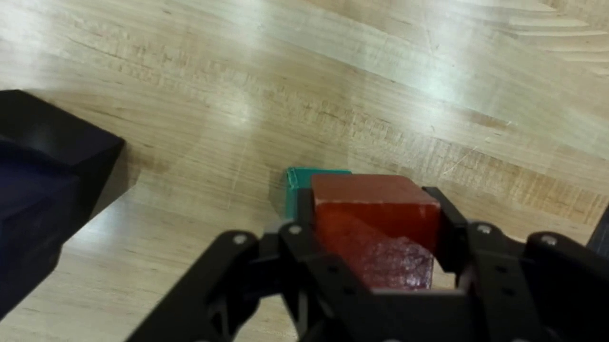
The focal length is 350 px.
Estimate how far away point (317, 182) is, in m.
0.16
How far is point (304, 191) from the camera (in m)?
0.16
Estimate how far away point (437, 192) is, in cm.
15.9
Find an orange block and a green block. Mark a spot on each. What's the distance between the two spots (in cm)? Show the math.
Orange block: at (381, 200), depth: about 14.1 cm
Green block: at (299, 175), depth: about 22.7 cm
Gap in the image plane: about 3.6 cm
Depth gap = 22.7 - 14.1 = 8.6 cm
Straight-line distance = sqrt(gap in the image plane^2 + depth gap^2) = sqrt(3.6^2 + 8.6^2) = 9.3 cm
